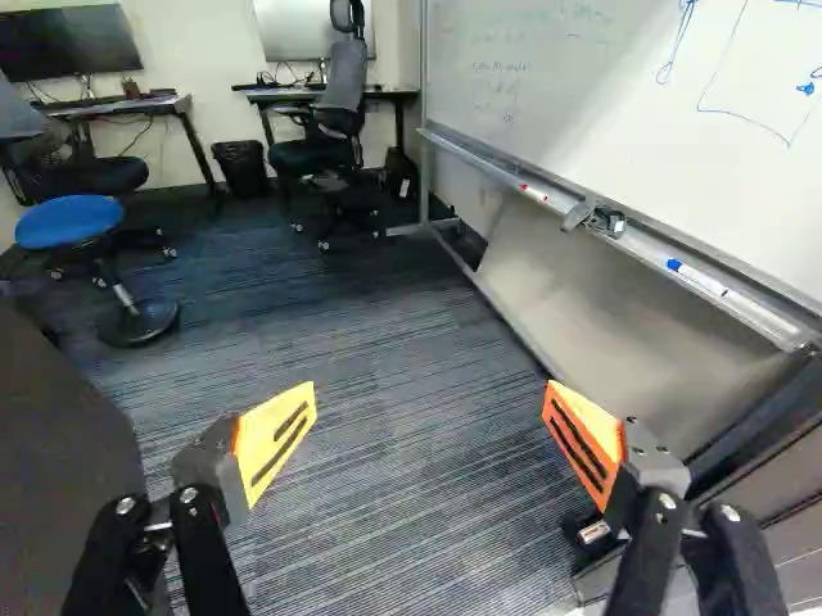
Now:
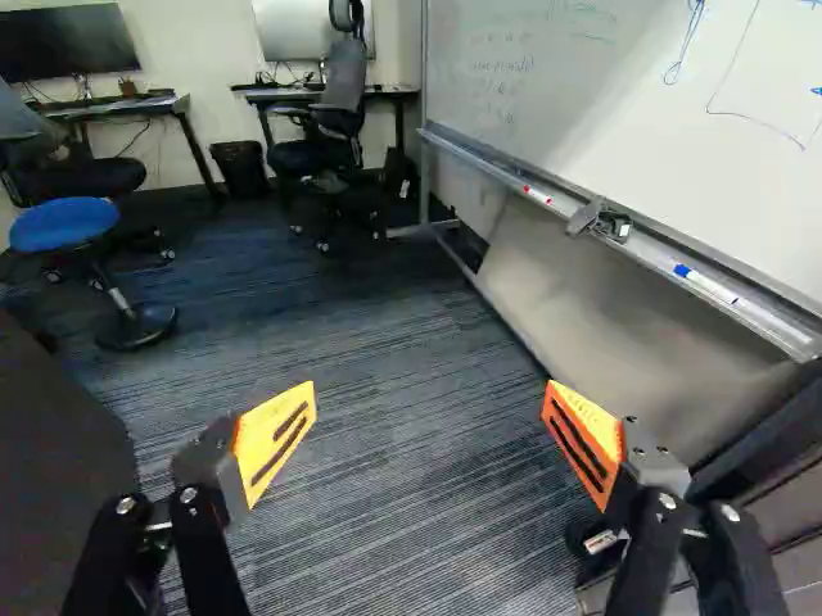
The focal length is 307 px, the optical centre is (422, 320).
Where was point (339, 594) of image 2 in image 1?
[340, 583]
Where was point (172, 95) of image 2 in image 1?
[174, 95]
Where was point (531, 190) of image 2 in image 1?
[528, 188]
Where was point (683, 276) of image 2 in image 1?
[675, 270]
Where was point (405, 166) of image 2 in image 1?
[405, 165]
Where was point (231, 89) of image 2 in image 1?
[233, 89]
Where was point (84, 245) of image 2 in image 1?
[88, 243]
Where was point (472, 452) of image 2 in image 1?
[470, 445]
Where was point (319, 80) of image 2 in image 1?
[319, 80]
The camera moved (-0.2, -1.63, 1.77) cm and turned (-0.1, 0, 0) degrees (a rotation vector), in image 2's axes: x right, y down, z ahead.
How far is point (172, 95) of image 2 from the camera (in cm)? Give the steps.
Match in image 1: (174, 95)
Lens distortion: small
Without the rotation = (174, 95) rotated by (0.1, 0, 0) degrees = (174, 94)
Parallax in x = 174 - 172 = 2 px, too small to triangulate
Depth ≈ 215.3 cm
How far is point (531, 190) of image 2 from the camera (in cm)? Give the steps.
Match in image 1: (528, 188)
Lens distortion: small
Without the rotation = (528, 188) rotated by (0.1, 0, 0) degrees = (528, 187)
Parallax in x = 528 - 531 = -3 px, too small to triangulate
Depth ≈ 95.2 cm
